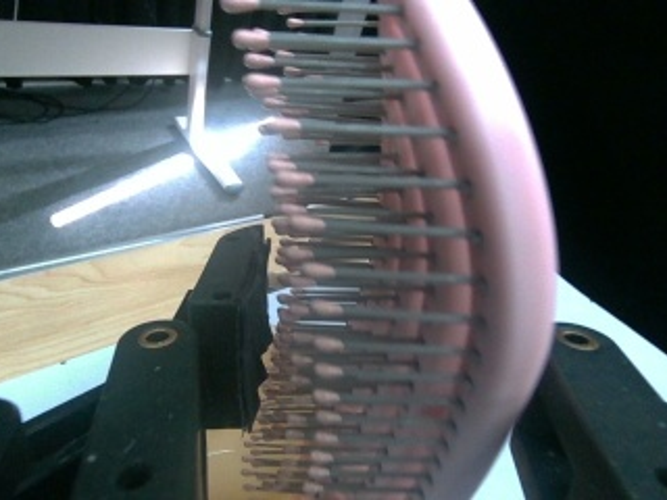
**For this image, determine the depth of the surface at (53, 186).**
about 1296 millimeters

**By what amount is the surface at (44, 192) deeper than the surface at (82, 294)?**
about 968 millimeters

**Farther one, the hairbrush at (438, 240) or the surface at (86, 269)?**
the surface at (86, 269)

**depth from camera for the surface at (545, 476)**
about 66 millimeters

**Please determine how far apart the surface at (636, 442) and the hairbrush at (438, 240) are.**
about 33 millimeters

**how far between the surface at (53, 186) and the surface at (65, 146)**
about 238 millimeters

